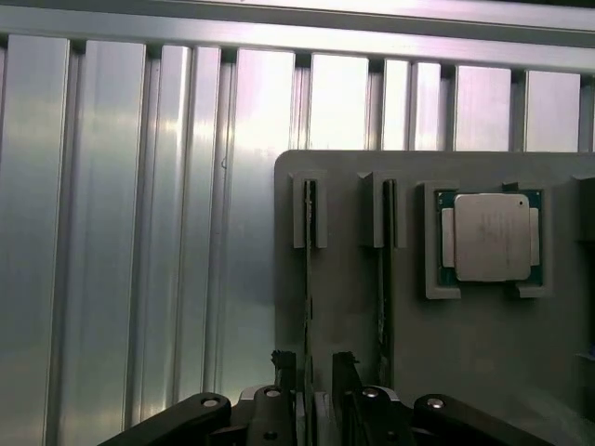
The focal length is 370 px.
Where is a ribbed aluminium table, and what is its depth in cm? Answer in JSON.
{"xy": [112, 231], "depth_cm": 19.1}
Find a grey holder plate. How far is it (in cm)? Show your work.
Pixel: (348, 297)
Edge pixels: (276, 291), (588, 295)
Size in the image = sqrt((588 - 276)^2 + (295 - 291)^2) = 312 px
Real size ≈ 16.5 cm
Depth = focal length * real size / size in the image = 370 * 16.5 / 312 = 19.6 cm
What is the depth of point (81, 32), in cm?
19.2
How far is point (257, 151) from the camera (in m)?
0.193
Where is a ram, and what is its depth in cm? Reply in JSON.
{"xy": [308, 279], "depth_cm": 16.4}
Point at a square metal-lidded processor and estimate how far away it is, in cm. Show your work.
Pixel: (490, 237)
Edge pixels: (491, 193), (493, 281)
Size in the image = sqrt((493 - 491)^2 + (281 - 193)^2) = 88 px
Real size ≈ 4.3 cm
Depth = focal length * real size / size in the image = 370 * 4.3 / 88 = 18.1 cm
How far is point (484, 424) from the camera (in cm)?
8.9
